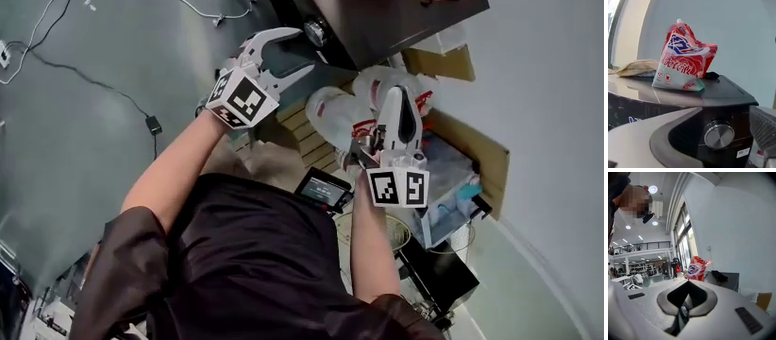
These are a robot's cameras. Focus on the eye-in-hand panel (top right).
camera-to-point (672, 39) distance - 291 millimeters
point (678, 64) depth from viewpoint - 264 millimeters
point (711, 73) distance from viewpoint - 489 millimeters
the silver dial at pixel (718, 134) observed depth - 178 millimeters
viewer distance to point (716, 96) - 232 millimeters
